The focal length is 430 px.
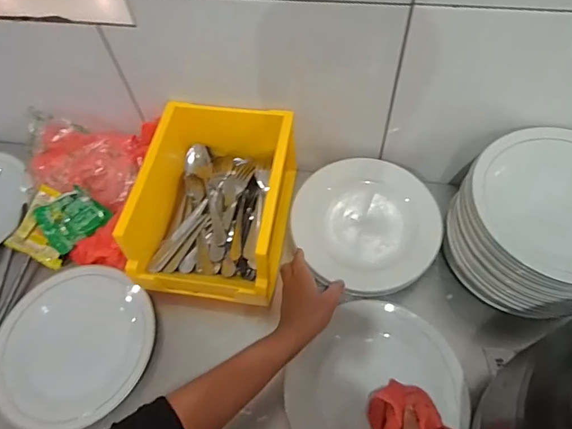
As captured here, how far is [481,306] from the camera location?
638mm

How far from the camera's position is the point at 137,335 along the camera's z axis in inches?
24.37

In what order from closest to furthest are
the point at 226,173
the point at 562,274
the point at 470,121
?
the point at 562,274, the point at 470,121, the point at 226,173

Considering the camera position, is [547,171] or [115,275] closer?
[547,171]

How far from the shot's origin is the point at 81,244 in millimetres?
691

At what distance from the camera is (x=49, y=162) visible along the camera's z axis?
738 mm

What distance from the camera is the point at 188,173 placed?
2.339ft

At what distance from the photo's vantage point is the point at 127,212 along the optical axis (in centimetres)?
57.2

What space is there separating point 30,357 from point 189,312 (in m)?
0.223

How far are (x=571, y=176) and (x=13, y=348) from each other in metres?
0.790

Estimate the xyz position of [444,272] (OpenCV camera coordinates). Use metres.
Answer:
(0.238, 0.087, 0.656)

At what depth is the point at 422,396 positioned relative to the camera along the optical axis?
1.788 feet

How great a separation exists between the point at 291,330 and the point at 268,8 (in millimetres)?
380

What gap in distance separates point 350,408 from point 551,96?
50.2 centimetres

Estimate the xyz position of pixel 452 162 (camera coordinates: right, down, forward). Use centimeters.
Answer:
(26.9, -8.4, 69.6)

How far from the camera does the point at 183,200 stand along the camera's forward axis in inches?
27.22

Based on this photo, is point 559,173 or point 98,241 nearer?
point 559,173

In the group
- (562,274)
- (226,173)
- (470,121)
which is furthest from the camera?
(226,173)

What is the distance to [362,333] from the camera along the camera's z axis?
0.608 meters

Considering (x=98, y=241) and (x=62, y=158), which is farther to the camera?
(x=62, y=158)

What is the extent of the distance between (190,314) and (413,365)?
1.060 ft

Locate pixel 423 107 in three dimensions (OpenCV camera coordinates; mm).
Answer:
(196, -153, 614)

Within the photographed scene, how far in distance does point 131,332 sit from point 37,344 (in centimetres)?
13.3
